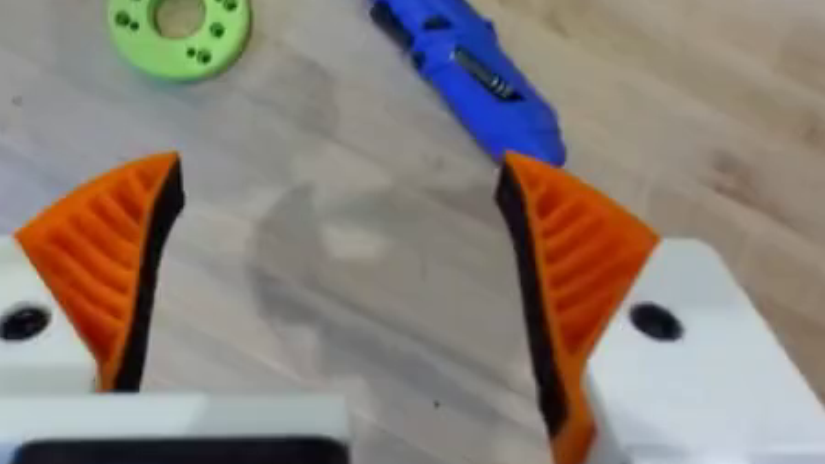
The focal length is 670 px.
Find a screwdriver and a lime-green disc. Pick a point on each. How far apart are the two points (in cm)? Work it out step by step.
Screwdriver: at (444, 37), depth ≈ 41.1 cm
Lime-green disc: at (182, 8), depth ≈ 44.8 cm
Gap in the image plane ≈ 17.0 cm
Depth gap = 44.8 - 41.1 = 3.7 cm
Straight-line distance = sqrt(gap in the image plane^2 + depth gap^2) = sqrt(17.0^2 + 3.7^2) = 17.4 cm
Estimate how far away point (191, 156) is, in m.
0.45
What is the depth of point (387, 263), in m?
0.44
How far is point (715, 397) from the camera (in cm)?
12.0
